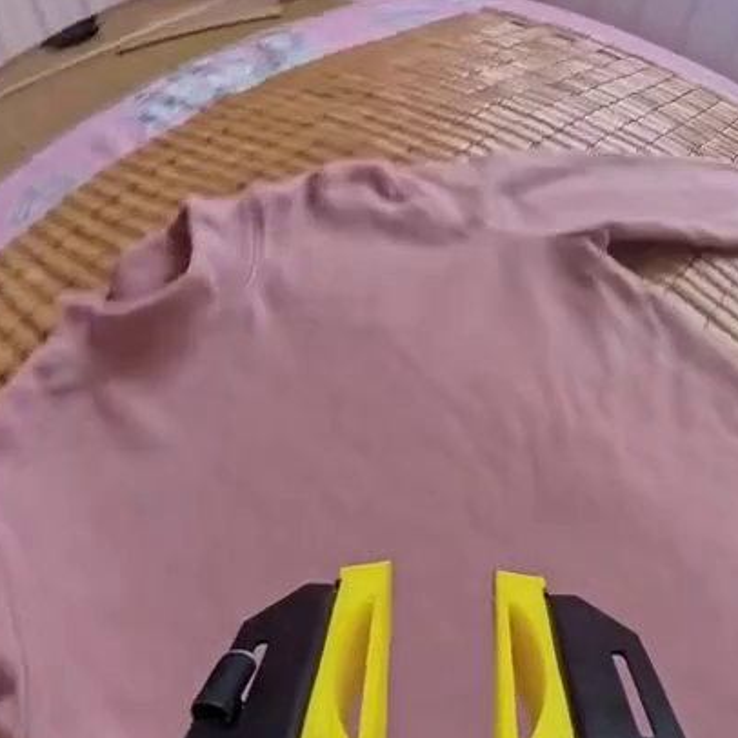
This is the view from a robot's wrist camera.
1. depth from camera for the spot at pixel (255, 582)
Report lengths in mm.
250
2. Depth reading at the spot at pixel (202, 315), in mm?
358
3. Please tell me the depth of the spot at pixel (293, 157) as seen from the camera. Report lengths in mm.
521
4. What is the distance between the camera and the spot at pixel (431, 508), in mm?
267
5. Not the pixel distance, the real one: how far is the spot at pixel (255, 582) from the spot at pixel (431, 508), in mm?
104
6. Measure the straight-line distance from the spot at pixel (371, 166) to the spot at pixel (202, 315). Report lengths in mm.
199
